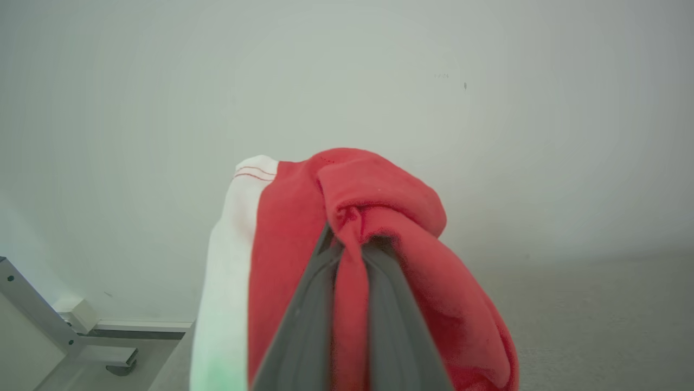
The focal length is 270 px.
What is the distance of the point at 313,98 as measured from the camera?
1.420 ft

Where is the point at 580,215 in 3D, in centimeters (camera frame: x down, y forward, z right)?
(1.3, 47.8, 43.9)

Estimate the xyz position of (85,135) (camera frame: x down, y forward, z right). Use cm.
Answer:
(-14.3, 48.8, -51.5)

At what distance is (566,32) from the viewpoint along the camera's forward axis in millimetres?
361

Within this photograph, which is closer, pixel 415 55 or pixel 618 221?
pixel 415 55

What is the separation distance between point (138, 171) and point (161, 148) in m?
0.080

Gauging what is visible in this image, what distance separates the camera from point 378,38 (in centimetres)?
38.9

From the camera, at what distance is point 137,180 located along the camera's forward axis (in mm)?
522

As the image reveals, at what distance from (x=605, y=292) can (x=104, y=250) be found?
0.986 meters

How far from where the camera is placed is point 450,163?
459 mm

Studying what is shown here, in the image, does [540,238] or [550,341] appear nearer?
[550,341]

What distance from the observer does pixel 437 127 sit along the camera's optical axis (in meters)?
0.436

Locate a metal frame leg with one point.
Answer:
(55, 332)

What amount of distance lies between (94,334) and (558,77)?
1.231 m

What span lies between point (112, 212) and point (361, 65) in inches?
23.95

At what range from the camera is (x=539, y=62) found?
38.2cm

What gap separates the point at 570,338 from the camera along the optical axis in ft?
0.955

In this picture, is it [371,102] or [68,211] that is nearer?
[371,102]
